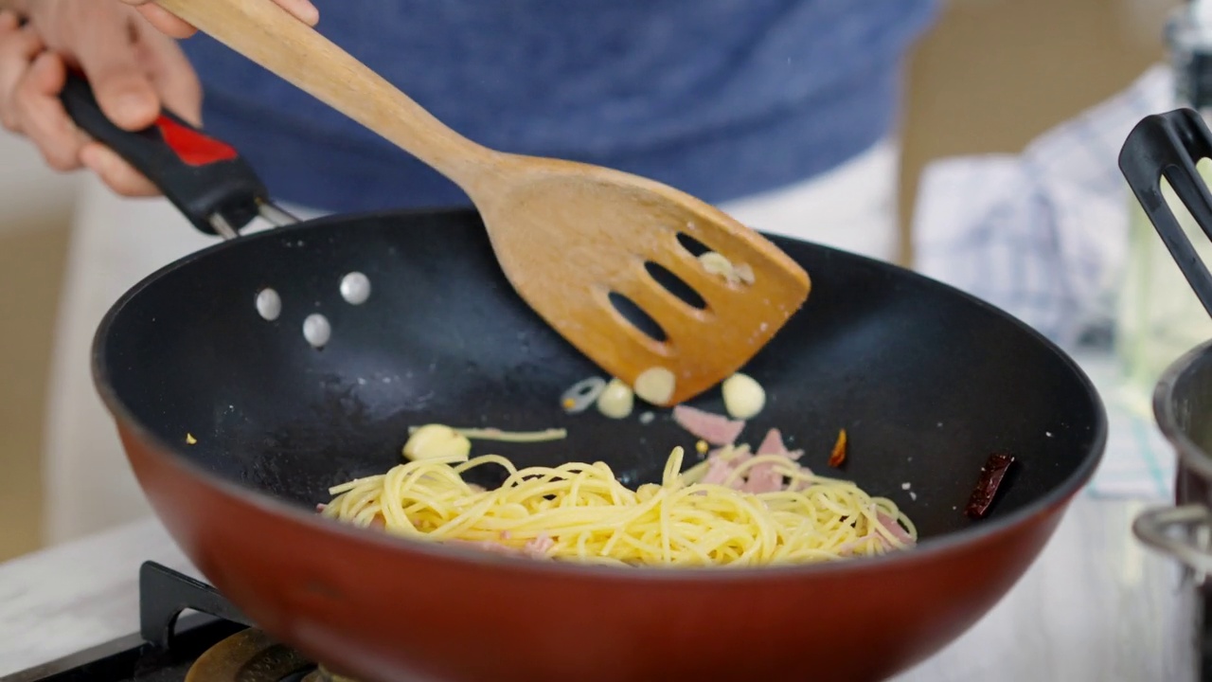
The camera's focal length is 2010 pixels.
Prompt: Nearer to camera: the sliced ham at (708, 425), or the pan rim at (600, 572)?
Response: the pan rim

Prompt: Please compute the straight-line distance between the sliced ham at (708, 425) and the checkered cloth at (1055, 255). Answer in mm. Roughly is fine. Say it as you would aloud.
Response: three hundred seventeen millimetres

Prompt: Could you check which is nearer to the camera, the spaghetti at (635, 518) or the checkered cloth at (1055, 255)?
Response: the spaghetti

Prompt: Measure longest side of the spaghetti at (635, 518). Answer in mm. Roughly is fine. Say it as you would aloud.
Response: one hundred eighty-five millimetres

